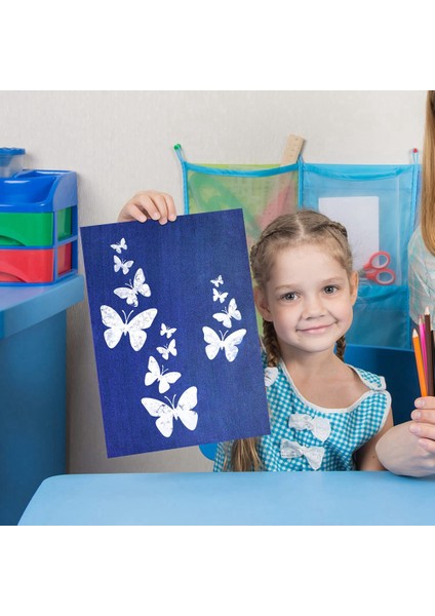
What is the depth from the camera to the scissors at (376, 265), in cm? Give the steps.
Edges: (360, 273), (395, 273)
True size across the view ≈ 8.3 cm
Size in pixels = 395 − 360 = 35 px
Focal length ≈ 780 px
Distance from the camera = focal length × true size / size in pixels = 780 × 8.3 / 35 = 185.0 cm
